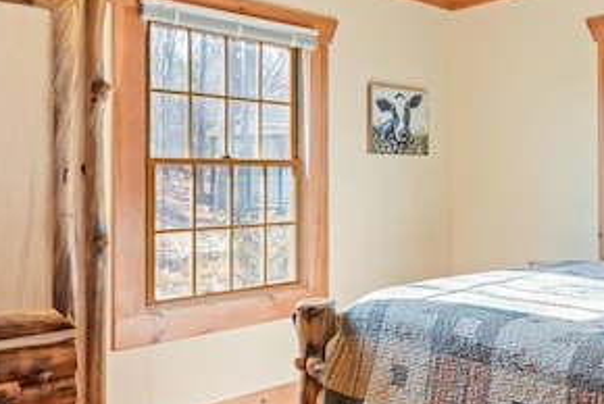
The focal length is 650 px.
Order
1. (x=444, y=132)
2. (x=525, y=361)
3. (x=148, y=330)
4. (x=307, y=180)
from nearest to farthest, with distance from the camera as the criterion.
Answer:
(x=525, y=361)
(x=148, y=330)
(x=307, y=180)
(x=444, y=132)

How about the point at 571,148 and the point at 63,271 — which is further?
the point at 571,148

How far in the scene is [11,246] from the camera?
2.08 meters

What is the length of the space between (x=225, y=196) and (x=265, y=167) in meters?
0.30

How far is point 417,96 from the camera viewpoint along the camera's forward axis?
424 cm

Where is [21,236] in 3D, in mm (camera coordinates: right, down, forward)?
(-865, 112, 2095)

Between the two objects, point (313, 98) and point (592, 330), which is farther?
point (313, 98)

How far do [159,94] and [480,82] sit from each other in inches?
85.6

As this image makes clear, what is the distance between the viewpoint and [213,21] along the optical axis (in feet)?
10.8

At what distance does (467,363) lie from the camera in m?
1.77

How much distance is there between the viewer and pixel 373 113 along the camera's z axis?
13.1 ft

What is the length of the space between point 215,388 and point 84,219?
1462mm

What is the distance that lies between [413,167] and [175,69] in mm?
1713

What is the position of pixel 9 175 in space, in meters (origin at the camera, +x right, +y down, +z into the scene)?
(-0.89, -0.07, 2.08)

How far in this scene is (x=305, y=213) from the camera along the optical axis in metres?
3.71

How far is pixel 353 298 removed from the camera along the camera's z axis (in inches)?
154

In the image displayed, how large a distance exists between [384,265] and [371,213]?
13.9 inches

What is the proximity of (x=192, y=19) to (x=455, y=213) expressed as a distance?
7.36 ft

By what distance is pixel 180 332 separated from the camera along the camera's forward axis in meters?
3.19

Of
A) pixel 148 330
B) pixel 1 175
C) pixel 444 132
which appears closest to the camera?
pixel 1 175

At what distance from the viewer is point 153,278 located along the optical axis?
10.4ft

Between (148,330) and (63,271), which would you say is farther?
(148,330)

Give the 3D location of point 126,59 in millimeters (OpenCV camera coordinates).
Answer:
(-786, -640, 3054)
